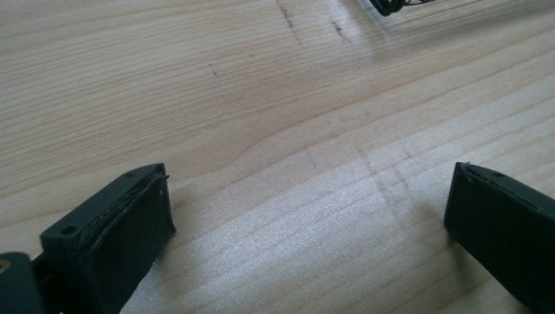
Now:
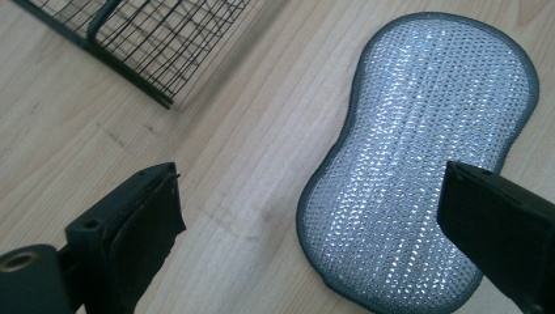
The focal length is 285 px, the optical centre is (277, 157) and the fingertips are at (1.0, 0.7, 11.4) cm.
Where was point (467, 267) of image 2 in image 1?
out of view
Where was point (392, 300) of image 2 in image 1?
out of view
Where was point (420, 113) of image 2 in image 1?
out of view
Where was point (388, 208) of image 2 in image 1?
out of view
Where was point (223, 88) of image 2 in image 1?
[457, 38]
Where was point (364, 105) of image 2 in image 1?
out of view
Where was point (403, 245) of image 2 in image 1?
out of view
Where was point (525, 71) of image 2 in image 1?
out of view
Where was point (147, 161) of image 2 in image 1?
[315, 57]
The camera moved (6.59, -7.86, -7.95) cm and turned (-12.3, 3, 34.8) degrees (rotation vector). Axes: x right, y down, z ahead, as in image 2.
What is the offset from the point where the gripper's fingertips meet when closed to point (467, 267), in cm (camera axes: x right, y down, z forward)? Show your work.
Match in image 1: out of view, so can't triangulate
Depth by eye ≈ 15.5 cm
Right of the camera ≈ 10.5 cm
Down from the camera ≈ 6.1 cm
Offset = (right, down, depth) - fingertips = (10.5, 6.1, 15.5) - (1.0, 0.7, 11.4) = (9.5, 5.4, 4.1) cm
Between the fingers? no
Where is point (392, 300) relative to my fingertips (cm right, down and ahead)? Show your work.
Match in image 1: out of view, so can't triangulate
Depth by eye ≈ 15.6 cm
Right of the camera = (x - centre x) * depth / focal length = (392 - 277) * 15.6 / 285 = 6.3 cm
Down from the camera = (y - centre y) * depth / focal length = (300 - 157) * 15.6 / 285 = 7.8 cm
Offset = (right, down, depth) - fingertips = (6.3, 7.8, 15.6) - (1.0, 0.7, 11.4) = (5.3, 7.1, 4.2) cm
Between the fingers? no
